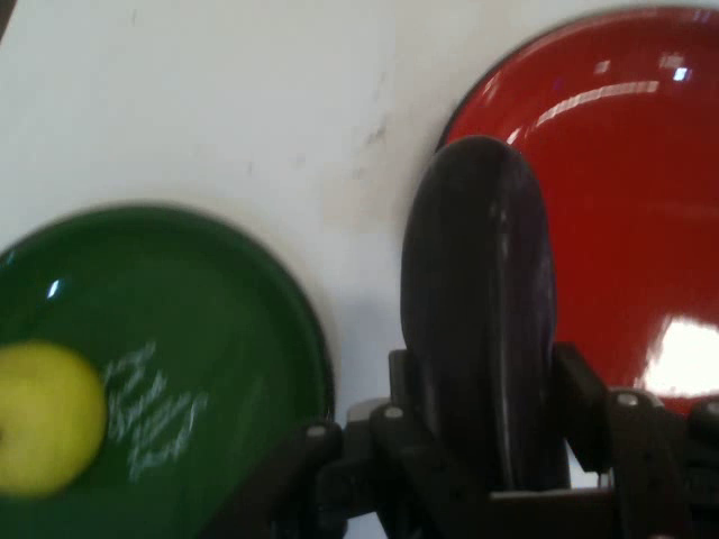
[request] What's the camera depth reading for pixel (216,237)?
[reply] Looks like 36 centimeters.
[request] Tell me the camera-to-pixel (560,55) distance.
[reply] Around 37 centimeters.
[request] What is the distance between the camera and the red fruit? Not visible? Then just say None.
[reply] None
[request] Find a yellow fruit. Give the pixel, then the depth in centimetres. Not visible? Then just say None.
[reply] (45,418), 31 centimeters
